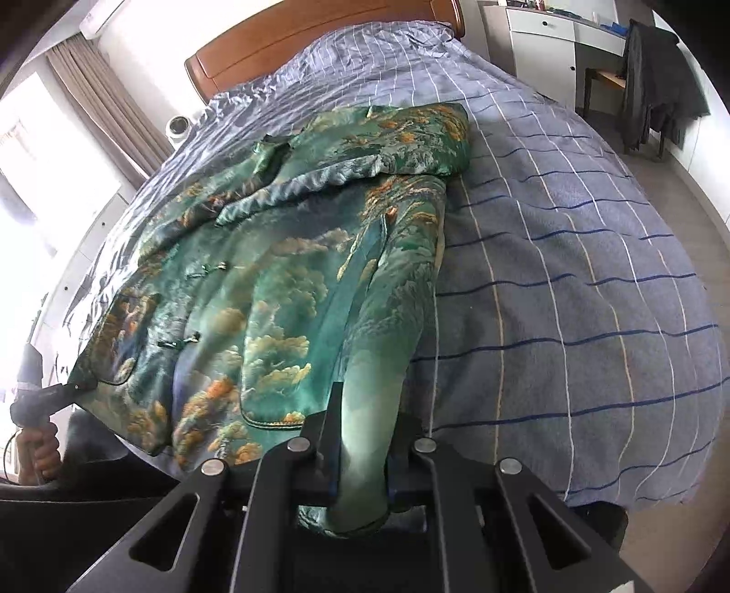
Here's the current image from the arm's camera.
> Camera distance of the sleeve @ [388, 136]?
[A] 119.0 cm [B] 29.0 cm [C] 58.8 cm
[B]
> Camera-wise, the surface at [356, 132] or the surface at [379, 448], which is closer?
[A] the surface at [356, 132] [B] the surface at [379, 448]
[B]
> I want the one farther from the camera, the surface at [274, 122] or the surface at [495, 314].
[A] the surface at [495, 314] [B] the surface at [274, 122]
[B]
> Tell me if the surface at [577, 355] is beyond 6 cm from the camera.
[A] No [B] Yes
[B]
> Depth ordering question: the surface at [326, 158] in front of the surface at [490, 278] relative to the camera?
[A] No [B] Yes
[A]
